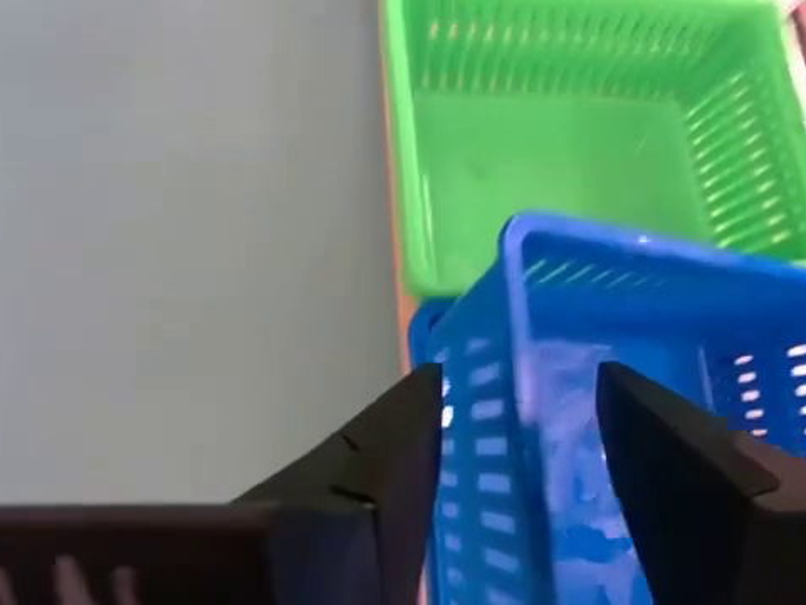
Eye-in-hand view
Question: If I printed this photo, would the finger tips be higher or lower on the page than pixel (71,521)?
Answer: In the photo, the finger tips appear higher than pixel (71,521).

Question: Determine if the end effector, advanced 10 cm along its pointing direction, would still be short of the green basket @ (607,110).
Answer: Yep

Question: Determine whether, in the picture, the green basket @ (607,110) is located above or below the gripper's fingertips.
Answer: The green basket @ (607,110) appears above the gripper's fingertips in the picture.

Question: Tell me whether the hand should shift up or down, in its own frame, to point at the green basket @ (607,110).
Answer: Shift up.

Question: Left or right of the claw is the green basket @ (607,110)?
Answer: My answer: right.

